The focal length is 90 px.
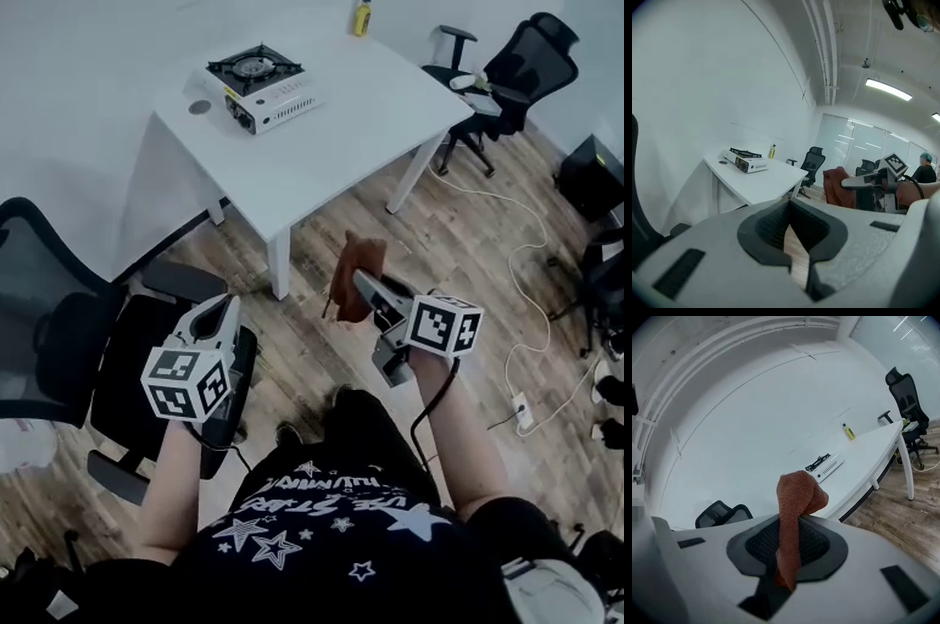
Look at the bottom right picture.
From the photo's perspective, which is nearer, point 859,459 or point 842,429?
point 859,459

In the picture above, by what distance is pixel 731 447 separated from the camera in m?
0.904

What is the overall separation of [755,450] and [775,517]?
0.908m

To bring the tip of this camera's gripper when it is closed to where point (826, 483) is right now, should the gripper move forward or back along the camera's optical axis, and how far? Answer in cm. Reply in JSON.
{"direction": "forward", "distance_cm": 40.9}

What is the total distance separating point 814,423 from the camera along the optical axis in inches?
35.23

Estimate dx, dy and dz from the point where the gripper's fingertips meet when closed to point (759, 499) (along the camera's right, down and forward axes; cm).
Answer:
(-28.6, 26.2, 82.9)

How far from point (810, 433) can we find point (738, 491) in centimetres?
100.4

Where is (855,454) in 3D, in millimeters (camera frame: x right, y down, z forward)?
(491, -109, 540)

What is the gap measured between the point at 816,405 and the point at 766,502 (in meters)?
1.226

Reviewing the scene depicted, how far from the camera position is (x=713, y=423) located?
0.883 m

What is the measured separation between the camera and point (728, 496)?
0.933 meters

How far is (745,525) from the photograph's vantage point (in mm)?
72

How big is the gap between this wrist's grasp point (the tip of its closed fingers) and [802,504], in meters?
0.028

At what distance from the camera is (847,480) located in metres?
0.384

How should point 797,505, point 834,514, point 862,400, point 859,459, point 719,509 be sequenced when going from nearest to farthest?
point 797,505 → point 834,514 → point 859,459 → point 719,509 → point 862,400

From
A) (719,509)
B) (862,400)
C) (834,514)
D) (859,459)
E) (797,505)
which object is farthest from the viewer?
(862,400)

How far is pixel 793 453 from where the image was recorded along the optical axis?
0.913m

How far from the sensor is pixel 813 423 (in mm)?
895

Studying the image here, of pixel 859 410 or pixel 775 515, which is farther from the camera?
pixel 859 410

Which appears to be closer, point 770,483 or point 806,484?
point 806,484

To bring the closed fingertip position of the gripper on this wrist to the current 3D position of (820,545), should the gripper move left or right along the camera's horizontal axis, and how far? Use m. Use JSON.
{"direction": "right", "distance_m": 0.031}

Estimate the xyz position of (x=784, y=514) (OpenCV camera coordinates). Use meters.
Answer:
(-0.002, 0.047, 0.090)

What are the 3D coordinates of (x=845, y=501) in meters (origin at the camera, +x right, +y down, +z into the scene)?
(0.241, 0.128, 0.314)

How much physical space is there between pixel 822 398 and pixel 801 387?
290 millimetres

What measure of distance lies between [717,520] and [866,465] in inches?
40.51

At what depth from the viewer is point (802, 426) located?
89.7cm

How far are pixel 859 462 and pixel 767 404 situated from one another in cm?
103.9
